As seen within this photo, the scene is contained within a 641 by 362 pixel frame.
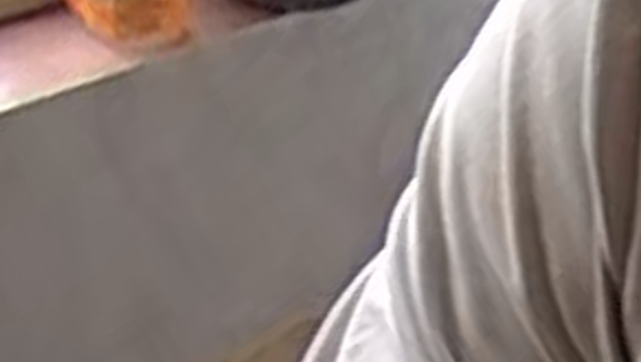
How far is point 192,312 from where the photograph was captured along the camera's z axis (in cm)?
119.3

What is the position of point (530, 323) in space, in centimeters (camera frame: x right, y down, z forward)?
(4.3, 3.0, 31.1)

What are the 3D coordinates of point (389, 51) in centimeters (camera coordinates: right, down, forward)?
(5.7, -10.7, 123.1)

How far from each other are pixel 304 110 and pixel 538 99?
35.00 inches

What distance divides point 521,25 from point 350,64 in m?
0.891

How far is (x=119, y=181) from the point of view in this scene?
3.588ft

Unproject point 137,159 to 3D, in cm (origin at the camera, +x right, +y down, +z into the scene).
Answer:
(-13.4, -1.6, 110.1)

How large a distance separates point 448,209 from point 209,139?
0.821 metres

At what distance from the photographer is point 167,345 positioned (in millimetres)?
1189

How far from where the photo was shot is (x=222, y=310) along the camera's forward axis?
3.984 ft

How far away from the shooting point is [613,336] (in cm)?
29.9

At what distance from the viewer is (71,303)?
3.636ft

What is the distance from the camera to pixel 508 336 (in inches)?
12.45

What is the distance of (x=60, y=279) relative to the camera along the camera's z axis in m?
1.093

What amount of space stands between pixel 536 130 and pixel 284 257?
0.937 meters

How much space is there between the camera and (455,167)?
0.329m

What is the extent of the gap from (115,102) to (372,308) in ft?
2.382

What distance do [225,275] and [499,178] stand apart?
2.944ft
